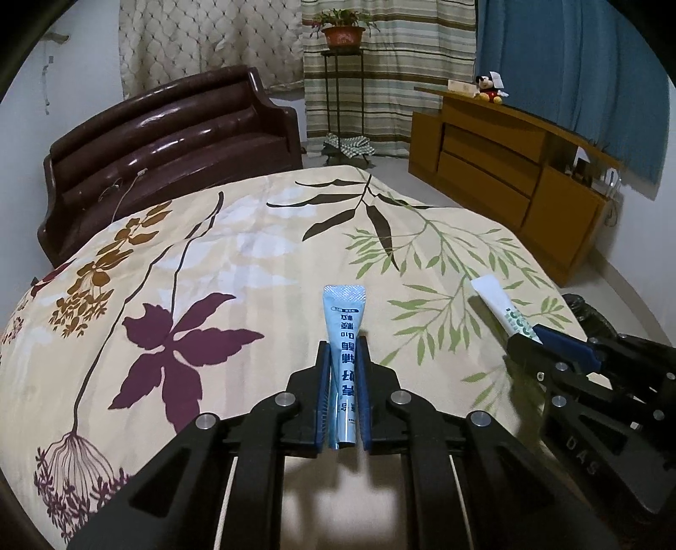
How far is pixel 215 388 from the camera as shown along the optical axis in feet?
0.45

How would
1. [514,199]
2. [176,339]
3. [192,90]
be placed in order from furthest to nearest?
[192,90] → [514,199] → [176,339]

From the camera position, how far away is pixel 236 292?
0.628 ft

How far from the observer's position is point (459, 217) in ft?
0.88

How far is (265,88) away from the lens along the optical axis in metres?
1.71

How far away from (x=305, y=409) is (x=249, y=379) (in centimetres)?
8.1

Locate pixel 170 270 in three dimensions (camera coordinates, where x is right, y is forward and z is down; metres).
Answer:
(-0.166, 0.212, -0.014)

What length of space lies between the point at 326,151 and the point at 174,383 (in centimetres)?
200.9

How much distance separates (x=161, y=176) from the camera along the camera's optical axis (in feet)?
4.04

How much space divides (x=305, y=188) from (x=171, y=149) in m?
1.77

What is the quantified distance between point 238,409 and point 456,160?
1.65 meters

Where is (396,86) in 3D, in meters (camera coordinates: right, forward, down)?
(0.436, 1.600, -1.574)

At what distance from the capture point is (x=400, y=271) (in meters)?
0.21

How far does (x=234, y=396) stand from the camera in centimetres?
13.4

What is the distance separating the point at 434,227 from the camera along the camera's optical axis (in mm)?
251

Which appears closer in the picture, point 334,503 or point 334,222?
point 334,503

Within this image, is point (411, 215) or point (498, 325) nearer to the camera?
point (498, 325)

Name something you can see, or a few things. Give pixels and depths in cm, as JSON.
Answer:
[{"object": "floral bedspread", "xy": [211, 254], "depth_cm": 22.6}, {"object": "wooden sideboard", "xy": [507, 178], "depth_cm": 106.4}, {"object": "dark brown sofa", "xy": [168, 140], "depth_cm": 138.3}, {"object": "Mickey toy", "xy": [488, 89], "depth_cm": 100.5}, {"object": "white tube", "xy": [502, 307], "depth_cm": 14.9}, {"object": "plant stand", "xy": [338, 84], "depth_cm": 156.4}]
